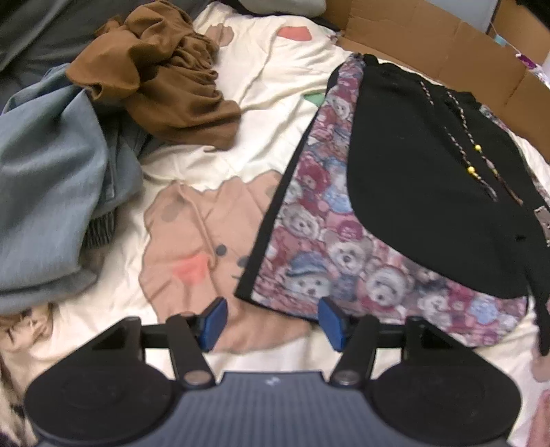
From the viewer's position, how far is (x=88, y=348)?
6.0 cm

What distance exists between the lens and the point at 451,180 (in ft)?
0.91

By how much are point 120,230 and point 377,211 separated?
277 mm

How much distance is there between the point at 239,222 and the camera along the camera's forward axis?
0.803 feet

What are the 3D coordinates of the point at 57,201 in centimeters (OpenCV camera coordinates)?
(-20.0, -3.5, 17.2)

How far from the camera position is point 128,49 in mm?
176

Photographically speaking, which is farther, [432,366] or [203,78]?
[203,78]

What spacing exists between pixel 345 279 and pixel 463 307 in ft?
0.46

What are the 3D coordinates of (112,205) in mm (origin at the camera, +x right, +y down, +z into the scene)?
(-155, -33, 211)

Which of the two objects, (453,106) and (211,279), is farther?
(453,106)

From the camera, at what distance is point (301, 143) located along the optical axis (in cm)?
26.7

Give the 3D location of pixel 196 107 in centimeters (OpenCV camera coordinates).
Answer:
(-8.7, -15.3, 25.6)

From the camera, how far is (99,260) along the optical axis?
0.731 ft

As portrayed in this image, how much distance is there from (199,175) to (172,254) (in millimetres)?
97

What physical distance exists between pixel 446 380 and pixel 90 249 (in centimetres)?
30.4

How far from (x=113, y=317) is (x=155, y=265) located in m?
0.07

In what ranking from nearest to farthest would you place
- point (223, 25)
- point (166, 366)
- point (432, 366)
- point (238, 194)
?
1. point (432, 366)
2. point (166, 366)
3. point (238, 194)
4. point (223, 25)

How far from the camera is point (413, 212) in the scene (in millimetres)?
249

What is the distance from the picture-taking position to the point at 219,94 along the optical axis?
29.5 centimetres

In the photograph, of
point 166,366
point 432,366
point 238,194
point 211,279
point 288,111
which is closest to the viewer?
point 432,366

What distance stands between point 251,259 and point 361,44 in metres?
0.74

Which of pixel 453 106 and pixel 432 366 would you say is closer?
pixel 432 366

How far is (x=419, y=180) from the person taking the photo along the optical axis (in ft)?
0.89
